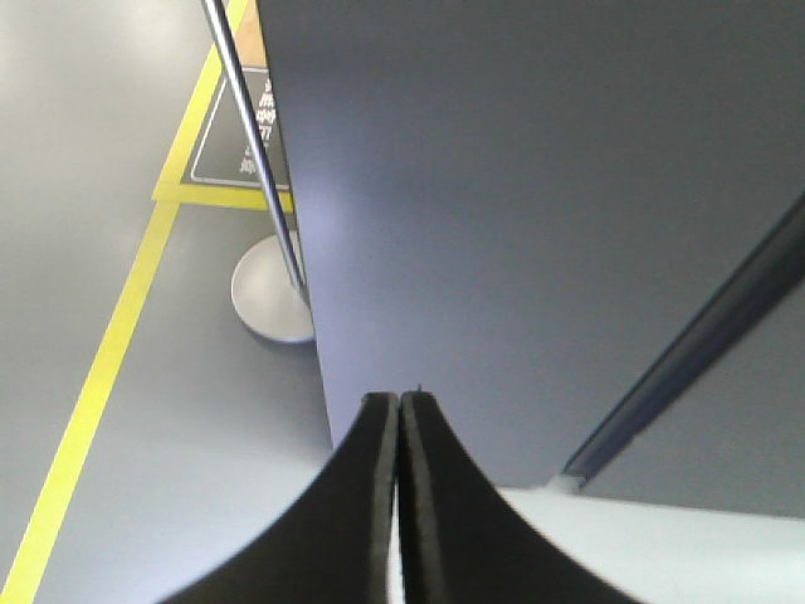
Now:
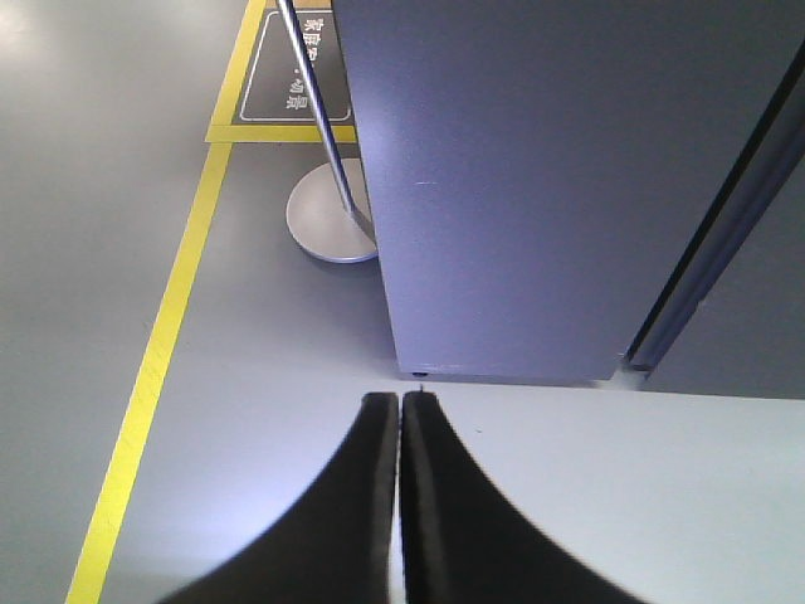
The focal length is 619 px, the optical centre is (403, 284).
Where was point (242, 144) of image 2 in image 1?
[189, 205]
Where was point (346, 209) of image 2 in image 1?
[294, 286]
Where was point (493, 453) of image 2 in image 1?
hidden
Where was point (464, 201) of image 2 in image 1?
[412, 339]
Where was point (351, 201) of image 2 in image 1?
[299, 277]
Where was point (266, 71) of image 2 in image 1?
[221, 129]
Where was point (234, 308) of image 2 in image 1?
[167, 384]
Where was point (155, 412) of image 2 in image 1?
[72, 495]
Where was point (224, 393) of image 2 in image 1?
[149, 478]
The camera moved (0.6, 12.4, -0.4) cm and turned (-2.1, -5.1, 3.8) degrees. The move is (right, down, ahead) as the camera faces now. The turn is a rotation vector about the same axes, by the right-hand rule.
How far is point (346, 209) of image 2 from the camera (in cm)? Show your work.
In image 1: (294, 286)
Lens distortion: small
Without the rotation = (294, 286) rotated by (2.1, 5.1, -3.8) degrees = (350, 269)
Parallax in y = 269 − 209 = 60 px
Pixels from centre = 269 − 284 = -15 px
Depth = (focal length × move down − pixels from centre × move ahead) / parallax = (619 × 12.4 − (-15) × (-0.4)) / 60 = (7675.6 − 6) / 60 = 7669.6 / 60 = 127.8 cm
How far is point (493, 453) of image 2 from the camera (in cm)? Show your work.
In image 1: hidden, so can't triangulate
Depth ≈ 104.8 cm
